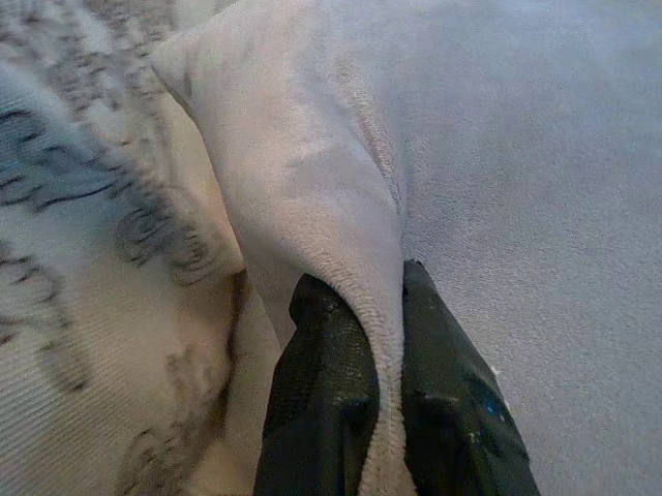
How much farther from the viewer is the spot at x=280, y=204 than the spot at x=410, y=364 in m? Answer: 0.020
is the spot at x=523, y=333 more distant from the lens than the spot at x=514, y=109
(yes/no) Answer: no
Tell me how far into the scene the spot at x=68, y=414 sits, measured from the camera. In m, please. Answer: 0.113
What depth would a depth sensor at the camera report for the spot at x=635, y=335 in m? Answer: 0.093
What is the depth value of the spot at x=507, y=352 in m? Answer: 0.093
